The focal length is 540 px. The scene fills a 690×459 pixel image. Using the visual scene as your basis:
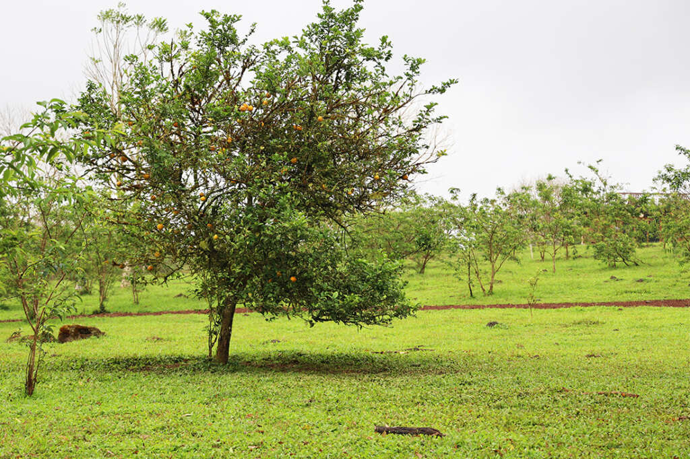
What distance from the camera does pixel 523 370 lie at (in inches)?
460

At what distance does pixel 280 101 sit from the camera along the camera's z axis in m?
10.8

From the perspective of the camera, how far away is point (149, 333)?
2058cm

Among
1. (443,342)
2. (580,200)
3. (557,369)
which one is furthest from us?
(580,200)

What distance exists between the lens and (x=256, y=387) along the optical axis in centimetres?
1023

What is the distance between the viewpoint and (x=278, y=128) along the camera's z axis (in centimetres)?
1116

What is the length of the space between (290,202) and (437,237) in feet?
11.1

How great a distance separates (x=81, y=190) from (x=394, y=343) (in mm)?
13546

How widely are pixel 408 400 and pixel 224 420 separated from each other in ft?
10.4

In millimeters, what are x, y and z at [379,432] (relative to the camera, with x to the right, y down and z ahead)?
(478, 2801, 7418)

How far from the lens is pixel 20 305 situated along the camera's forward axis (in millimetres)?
31312

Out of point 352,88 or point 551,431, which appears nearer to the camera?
point 551,431

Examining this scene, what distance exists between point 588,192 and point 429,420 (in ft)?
123

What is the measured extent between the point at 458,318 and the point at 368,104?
1363 centimetres

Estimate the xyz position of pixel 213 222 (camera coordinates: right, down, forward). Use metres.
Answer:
(-2.61, -0.14, 10.70)

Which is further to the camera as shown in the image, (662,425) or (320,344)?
(320,344)

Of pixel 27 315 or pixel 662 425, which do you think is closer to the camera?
pixel 662 425

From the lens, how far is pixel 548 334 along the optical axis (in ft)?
58.4

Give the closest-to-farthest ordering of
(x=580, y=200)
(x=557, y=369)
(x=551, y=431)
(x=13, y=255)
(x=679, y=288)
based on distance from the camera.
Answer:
(x=13, y=255), (x=551, y=431), (x=557, y=369), (x=679, y=288), (x=580, y=200)

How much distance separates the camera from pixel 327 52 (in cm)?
1100

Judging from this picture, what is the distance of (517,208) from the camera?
33.7m

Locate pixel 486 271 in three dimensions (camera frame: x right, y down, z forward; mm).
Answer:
(9405, 2806, 35844)

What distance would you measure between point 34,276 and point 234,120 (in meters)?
5.81
